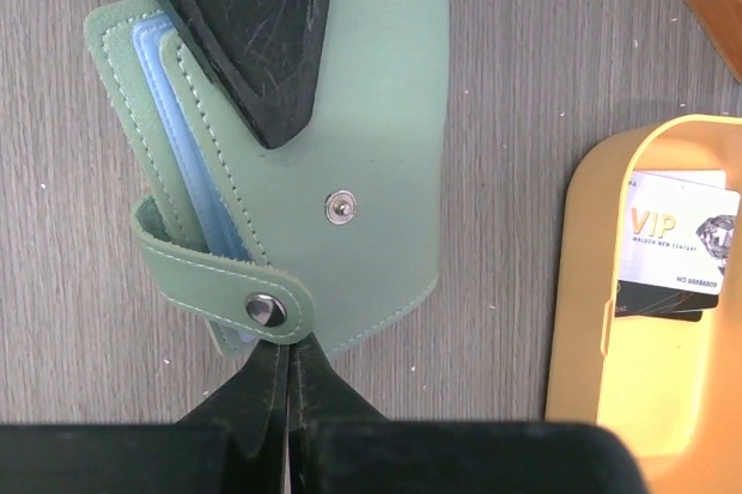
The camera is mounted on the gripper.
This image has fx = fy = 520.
Which side of the image has the orange oval dish at pixel (675, 383) in it, left or right? Answer: right
To slide the orange oval dish at pixel (675, 383) to the horizontal centre of the photo, which way should it move, right or left? Answer: left
Rotating the image by a half turn, which half holds the card holder at pixel (238, 205), right or left? Answer: right
